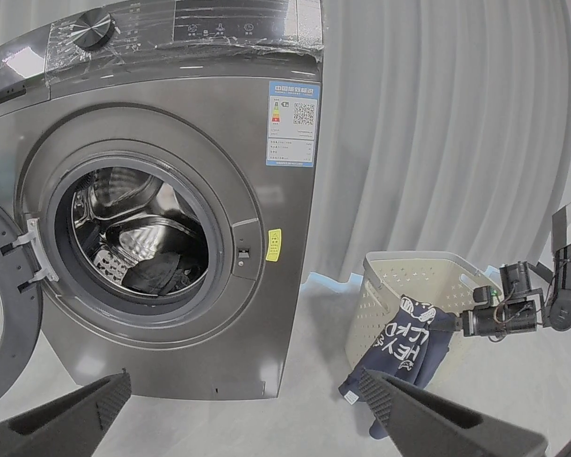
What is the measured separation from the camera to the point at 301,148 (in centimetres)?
32.8

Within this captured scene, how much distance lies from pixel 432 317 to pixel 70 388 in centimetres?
96.4

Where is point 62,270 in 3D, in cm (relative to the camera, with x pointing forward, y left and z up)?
(32.5, 40.6, -7.0)

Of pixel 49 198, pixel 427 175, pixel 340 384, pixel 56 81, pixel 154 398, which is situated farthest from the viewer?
pixel 427 175

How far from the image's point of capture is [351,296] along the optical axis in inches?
42.19

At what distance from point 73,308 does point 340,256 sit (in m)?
1.01

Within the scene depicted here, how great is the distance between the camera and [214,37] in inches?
9.64

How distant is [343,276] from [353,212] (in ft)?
0.99

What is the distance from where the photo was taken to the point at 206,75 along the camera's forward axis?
0.27 meters

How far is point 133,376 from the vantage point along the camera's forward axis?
0.45m

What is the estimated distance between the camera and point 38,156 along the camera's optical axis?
251 mm

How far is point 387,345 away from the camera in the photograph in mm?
497

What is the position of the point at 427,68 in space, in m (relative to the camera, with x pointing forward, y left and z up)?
(0.814, -0.573, 0.626)

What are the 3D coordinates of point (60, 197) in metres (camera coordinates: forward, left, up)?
(0.281, 0.348, 0.059)

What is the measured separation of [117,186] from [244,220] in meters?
0.46

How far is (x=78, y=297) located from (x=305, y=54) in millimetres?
559

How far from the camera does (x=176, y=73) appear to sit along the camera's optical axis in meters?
0.26

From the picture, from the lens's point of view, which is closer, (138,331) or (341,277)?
(138,331)

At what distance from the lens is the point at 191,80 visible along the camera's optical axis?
266 mm

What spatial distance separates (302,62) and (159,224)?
21.54 inches

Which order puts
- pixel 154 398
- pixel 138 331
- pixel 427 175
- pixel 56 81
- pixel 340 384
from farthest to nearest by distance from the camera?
pixel 427 175, pixel 340 384, pixel 154 398, pixel 138 331, pixel 56 81

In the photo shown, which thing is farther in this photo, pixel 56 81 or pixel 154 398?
pixel 154 398

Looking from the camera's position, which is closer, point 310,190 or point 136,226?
point 310,190
